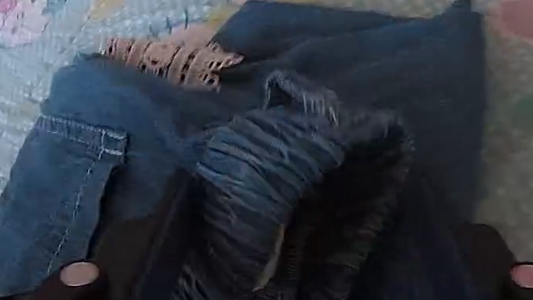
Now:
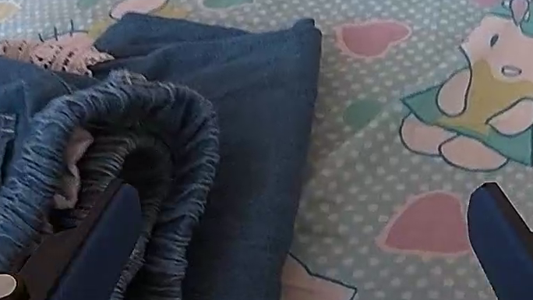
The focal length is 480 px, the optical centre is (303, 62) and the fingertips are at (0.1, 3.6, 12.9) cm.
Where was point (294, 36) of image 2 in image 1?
[453, 24]
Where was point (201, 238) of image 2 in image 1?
[360, 288]
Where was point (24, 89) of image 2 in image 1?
[138, 102]
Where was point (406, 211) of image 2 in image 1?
out of view
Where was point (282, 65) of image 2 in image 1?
[443, 61]
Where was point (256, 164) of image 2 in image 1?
[419, 189]
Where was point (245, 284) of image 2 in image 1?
out of view
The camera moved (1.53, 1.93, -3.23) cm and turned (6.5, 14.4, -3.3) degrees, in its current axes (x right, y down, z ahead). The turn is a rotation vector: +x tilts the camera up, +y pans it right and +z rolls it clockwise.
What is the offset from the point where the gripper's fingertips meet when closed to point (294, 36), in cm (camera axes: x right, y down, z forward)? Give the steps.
In image 1: (453, 24)
Lens distortion: small
Corrected for the turn = (453, 24) rotated by (-6.5, -14.4, 3.3) degrees = (328, 84)
Disparity in y = 84 - 36 = 48 px
Pixels from centre = 84 - 62 = 22 px
Depth = (focal length * move down - pixels from centre * move ahead) / disparity = (480 * 1.93 - 22 * (-3.23)) / 48 = (926.4 - (-71.06)) / 48 = 997.46 / 48 = 20.8 cm
Right of the camera = (x - centre x) * depth / focal length = (294 - 303) * 20.8 / 480 = -0.4 cm
Down from the camera = (y - centre y) * depth / focal length = (36 - 62) * 20.8 / 480 = -1.1 cm
From the fingertips = (right, down, depth) - fingertips = (-0.4, -1.1, 20.8) - (0.1, 3.6, 12.9) = (-0.5, -4.7, 7.9) cm
If I closed now, would that point be between the fingertips? no
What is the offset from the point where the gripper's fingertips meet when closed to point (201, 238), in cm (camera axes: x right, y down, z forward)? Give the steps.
In image 1: (360, 288)
Lens distortion: large, but it mostly cancels out here
Corrected for the turn = (360, 288) rotated by (-6.5, -14.4, 3.3) degrees = (223, 360)
Disparity in y = 360 - 238 = 122 px
Pixels from centre = 360 - 62 = 298 px
Depth = (focal length * move down - pixels from centre * move ahead) / disparity = (480 * 1.93 - 298 * (-3.23)) / 122 = (926.4 - (-962.54)) / 122 = 1888.94 / 122 = 15.5 cm
Right of the camera ~ -3.5 cm
Down from the camera ~ 6.1 cm
From the fingertips = (right, down, depth) - fingertips = (-3.5, 6.1, 15.5) - (0.1, 3.6, 12.9) = (-3.6, 2.5, 2.6) cm
If I closed now, would that point be between the fingertips? no
